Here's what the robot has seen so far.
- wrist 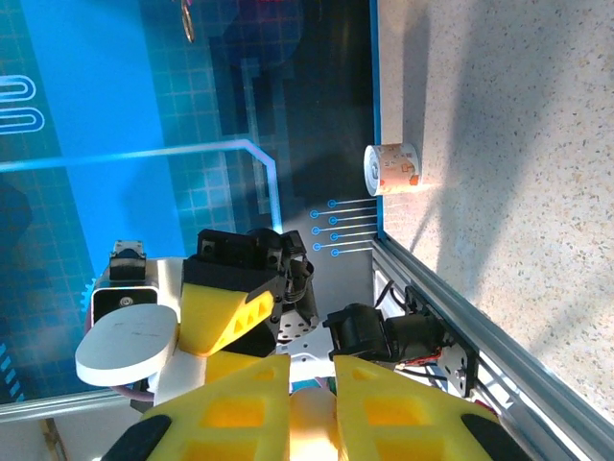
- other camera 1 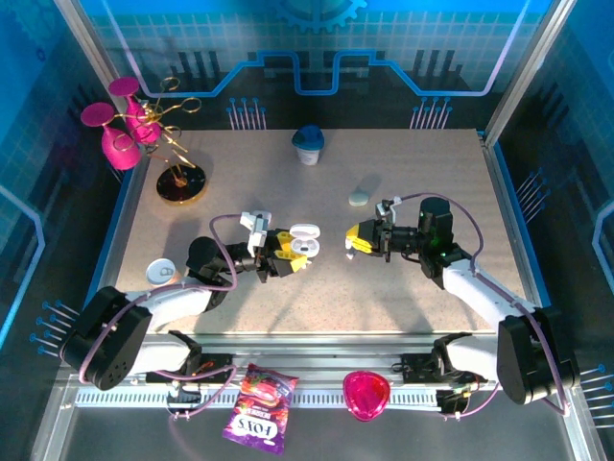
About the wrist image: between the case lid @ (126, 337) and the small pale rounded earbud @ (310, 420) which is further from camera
case lid

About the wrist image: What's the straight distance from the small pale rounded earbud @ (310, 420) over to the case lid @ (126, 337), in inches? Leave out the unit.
4.5

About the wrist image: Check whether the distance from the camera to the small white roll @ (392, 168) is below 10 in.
No.

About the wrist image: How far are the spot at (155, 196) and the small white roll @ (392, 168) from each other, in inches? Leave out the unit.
18.7

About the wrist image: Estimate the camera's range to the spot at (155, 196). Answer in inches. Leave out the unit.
29.4

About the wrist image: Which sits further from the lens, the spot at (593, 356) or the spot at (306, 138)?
spot at (306, 138)

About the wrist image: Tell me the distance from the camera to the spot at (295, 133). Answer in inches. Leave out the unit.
29.4

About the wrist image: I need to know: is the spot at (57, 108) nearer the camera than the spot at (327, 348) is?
No.

